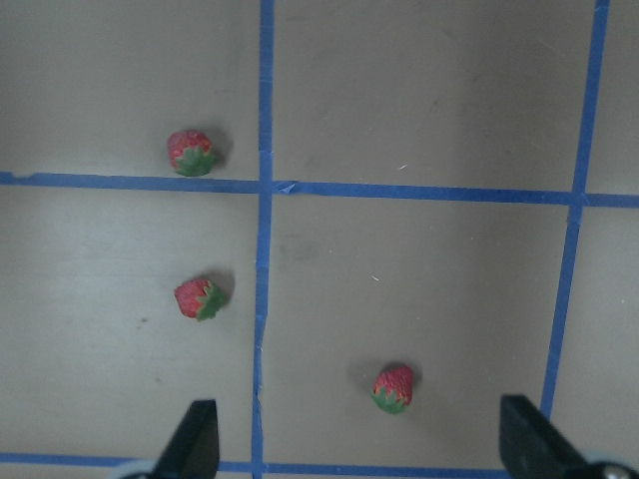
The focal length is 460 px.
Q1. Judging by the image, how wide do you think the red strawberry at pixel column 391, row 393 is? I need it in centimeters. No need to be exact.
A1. 3 centimeters.

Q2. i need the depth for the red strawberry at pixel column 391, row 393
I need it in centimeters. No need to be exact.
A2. 35 centimeters.

